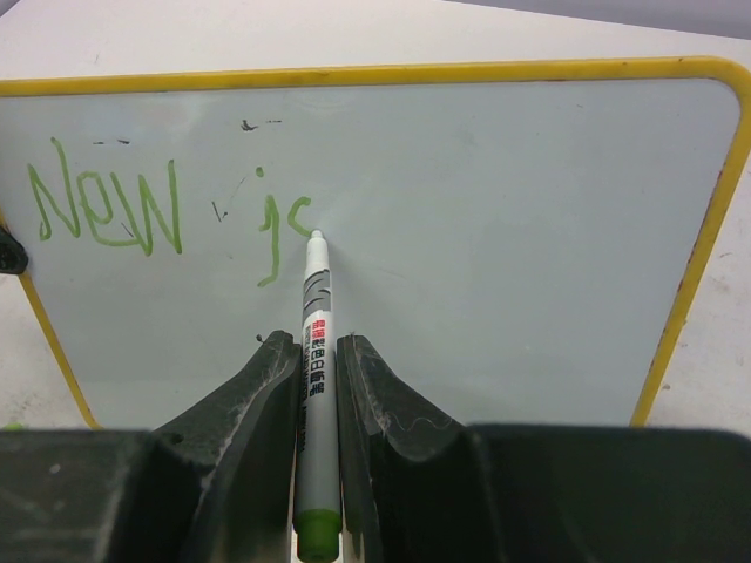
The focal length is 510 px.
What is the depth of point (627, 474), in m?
0.031
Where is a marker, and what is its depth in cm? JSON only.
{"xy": [316, 477], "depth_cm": 10.0}
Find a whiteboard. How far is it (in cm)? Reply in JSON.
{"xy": [513, 188], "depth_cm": 18.8}
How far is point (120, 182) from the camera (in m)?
0.218
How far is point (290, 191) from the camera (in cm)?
20.7
